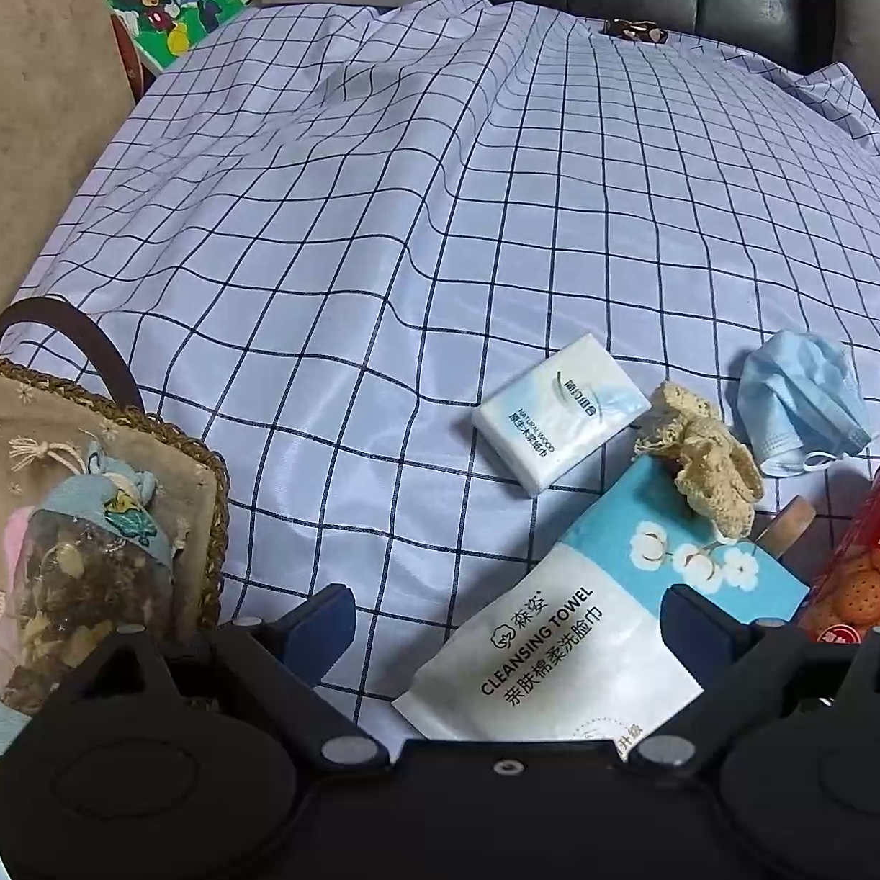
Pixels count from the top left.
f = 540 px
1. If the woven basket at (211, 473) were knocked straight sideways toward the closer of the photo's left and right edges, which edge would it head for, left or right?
Left.
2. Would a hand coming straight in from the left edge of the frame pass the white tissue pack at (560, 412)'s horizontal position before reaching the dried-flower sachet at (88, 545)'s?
No.
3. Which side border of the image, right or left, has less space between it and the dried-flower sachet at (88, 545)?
Left.
